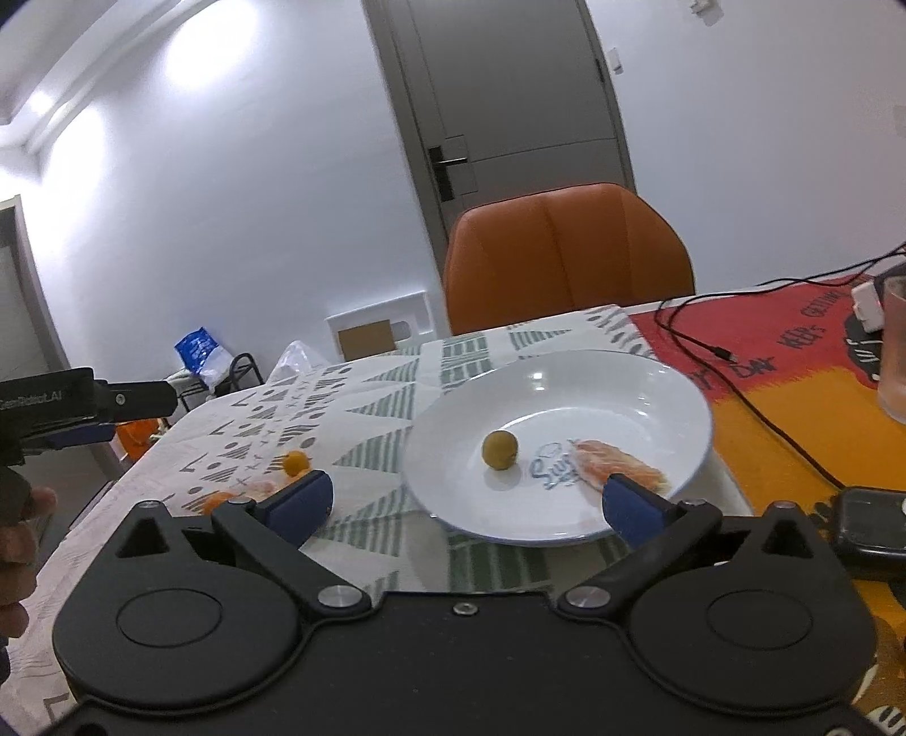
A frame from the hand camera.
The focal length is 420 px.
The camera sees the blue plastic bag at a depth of 1746 mm.
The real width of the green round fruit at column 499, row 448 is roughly 24 mm.
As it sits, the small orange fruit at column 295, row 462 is 16 mm tall.
